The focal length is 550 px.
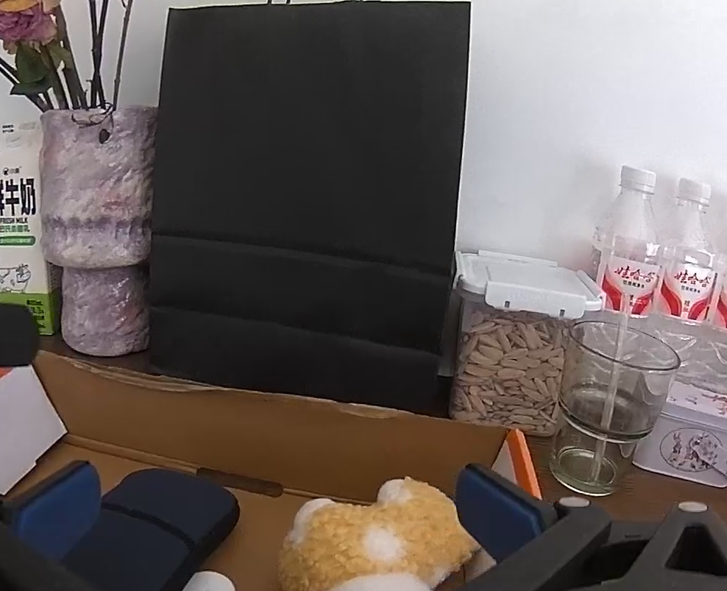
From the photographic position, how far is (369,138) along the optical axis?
1.284ft

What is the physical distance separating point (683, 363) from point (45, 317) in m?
0.649

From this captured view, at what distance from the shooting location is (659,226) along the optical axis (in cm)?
43.8

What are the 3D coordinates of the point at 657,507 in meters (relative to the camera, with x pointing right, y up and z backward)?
(0.228, -0.151, -0.348)

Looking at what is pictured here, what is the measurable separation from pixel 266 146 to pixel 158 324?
0.185 m

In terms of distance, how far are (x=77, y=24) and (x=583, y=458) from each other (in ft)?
1.868

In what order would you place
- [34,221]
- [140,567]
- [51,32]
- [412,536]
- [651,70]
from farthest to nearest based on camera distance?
[34,221]
[651,70]
[51,32]
[412,536]
[140,567]

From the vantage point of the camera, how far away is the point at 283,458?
1.074 ft

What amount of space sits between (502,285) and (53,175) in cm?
39.6

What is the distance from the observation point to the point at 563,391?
1.232ft

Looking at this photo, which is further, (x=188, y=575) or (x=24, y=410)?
(x=24, y=410)

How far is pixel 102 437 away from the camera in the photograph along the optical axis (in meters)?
0.342

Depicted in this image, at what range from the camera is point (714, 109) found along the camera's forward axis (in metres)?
0.428

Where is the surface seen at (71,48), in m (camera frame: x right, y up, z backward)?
(-0.258, 0.236, -0.417)

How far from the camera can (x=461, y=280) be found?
40.8cm

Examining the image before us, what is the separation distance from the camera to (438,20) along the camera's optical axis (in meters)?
0.353

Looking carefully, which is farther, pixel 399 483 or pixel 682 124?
pixel 682 124

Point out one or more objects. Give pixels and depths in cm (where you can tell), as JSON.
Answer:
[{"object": "milk carton", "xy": [14, 226], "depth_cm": 48.8}, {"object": "black paper bag", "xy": [308, 189], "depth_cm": 41.3}, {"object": "seed jar", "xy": [511, 351], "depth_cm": 41.3}, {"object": "orange-edged cardboard box", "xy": [279, 417], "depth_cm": 31.8}, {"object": "dark blue case", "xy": [146, 531], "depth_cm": 22.7}, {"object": "glass", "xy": [610, 402]}]
